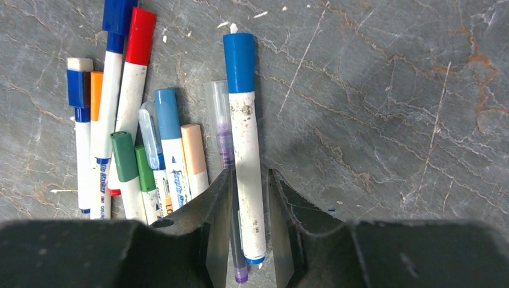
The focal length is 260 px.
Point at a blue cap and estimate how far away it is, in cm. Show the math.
Location: (240, 59)
Opposite edges: (238, 33), (242, 92)
Apparent size = √((242 − 238)² + (92 − 33)²) = 59 px
Real size ≈ 2.8 cm
Distance from the camera = focal length × real size ÷ apparent size = 260 × 2.8 ÷ 59 = 12.3 cm
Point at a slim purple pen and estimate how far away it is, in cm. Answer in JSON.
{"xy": [223, 132], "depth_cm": 15.7}
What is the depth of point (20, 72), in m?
0.18
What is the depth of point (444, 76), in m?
0.14
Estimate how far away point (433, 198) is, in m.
0.15
